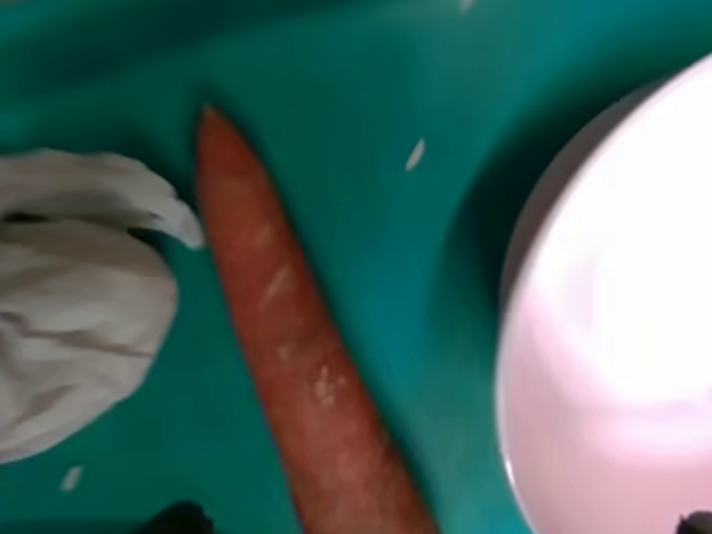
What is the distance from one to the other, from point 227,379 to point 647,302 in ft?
0.32

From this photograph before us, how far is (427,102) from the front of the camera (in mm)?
149

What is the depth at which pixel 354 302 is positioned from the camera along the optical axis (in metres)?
0.16

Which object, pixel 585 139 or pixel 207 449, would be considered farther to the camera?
pixel 207 449

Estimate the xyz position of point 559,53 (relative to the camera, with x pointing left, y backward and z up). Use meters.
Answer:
(-0.043, -0.146, 0.045)

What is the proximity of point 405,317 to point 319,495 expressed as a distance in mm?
43

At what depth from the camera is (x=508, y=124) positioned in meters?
0.15

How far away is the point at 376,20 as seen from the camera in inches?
5.67

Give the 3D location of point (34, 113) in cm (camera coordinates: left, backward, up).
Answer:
(6.2, -14.8, 3.0)

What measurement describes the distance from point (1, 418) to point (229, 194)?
0.189 feet

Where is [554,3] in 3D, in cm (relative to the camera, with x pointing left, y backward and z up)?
(-4.1, -14.3, 5.4)

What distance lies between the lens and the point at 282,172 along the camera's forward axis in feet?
0.50

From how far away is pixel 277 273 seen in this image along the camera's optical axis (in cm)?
14.3

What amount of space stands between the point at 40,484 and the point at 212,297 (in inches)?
2.40

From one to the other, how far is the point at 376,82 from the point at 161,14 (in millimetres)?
42

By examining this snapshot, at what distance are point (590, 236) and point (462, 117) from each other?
0.129ft

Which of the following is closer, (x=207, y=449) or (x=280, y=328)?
(x=280, y=328)

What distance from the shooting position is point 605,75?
0.484ft

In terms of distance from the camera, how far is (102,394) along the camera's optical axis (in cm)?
14.0

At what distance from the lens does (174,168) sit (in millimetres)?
151

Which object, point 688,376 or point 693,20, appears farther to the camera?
point 688,376
